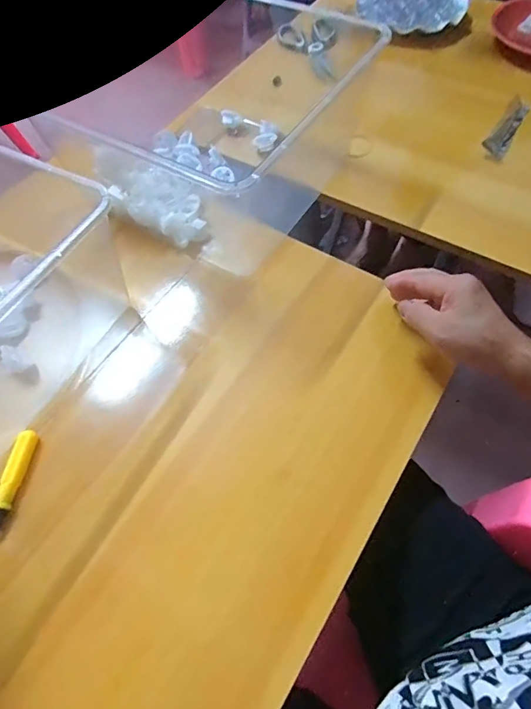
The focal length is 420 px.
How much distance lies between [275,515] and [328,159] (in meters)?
0.464

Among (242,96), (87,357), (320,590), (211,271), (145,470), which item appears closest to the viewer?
(320,590)

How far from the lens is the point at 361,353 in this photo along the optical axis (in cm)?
43.3

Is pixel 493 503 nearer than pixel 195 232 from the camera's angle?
Yes

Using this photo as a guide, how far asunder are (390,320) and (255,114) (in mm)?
399

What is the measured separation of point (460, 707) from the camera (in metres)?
0.230

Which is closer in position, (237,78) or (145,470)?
(145,470)

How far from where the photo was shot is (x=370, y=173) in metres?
0.572

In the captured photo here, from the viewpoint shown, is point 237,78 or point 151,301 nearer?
point 151,301

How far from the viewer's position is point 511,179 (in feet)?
1.753

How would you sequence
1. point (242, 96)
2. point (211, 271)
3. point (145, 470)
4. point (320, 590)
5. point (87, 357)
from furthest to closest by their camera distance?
point (242, 96) → point (211, 271) → point (87, 357) → point (145, 470) → point (320, 590)

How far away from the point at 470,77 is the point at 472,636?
0.764 m

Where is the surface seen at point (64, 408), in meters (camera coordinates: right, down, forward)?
(-0.193, 0.052, 0.406)

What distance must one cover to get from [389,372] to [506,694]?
0.254 meters

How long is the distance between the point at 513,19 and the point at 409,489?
2.642 feet

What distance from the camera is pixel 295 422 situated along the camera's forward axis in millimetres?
394

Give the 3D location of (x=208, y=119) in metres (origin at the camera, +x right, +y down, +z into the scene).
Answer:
(-0.083, -0.343, 0.619)

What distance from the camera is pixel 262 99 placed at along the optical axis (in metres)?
0.653

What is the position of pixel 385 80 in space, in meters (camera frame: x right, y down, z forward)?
(0.207, -0.473, 0.731)

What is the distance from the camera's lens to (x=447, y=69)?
702mm

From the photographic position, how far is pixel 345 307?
0.458m

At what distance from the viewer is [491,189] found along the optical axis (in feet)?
1.717

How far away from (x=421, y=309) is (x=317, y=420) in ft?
0.447
